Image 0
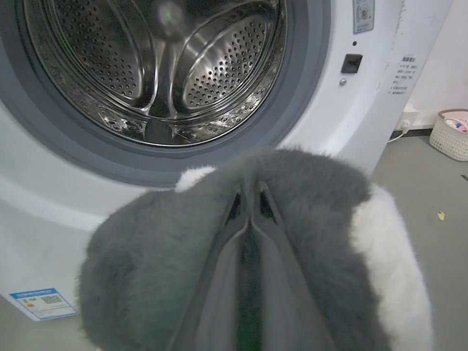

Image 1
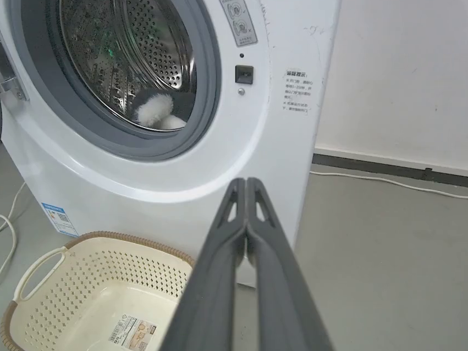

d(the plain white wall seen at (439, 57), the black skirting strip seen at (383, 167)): 353 mm
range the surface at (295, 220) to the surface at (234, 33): 304 mm
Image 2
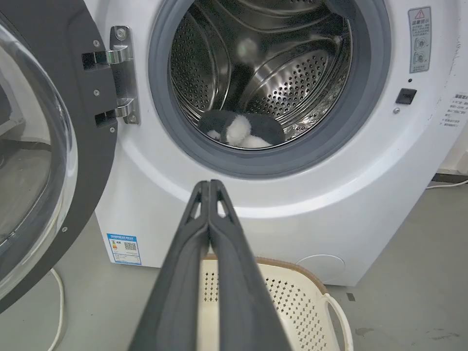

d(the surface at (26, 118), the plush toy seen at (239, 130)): 394 mm
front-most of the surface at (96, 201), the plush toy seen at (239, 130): The surface at (96, 201)
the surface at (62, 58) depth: 265 mm
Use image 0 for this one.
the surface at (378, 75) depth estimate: 318 mm
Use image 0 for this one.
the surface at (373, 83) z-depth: 325 mm
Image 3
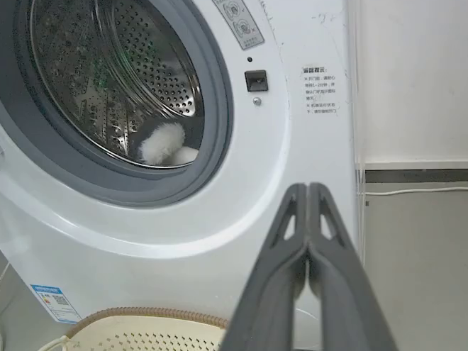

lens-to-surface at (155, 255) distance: 590 mm
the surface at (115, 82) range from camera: 689 mm
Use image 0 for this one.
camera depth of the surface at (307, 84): 322 mm
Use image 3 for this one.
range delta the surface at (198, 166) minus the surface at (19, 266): -231 mm
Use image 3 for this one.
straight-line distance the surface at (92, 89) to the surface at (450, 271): 796 mm
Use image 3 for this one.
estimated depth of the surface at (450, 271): 679 mm
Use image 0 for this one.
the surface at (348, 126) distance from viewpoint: 362 mm
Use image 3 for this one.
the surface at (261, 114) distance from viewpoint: 432 mm
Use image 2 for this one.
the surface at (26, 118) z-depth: 249 mm
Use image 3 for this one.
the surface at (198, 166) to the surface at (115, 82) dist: 293 mm
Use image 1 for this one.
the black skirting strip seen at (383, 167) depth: 924 mm
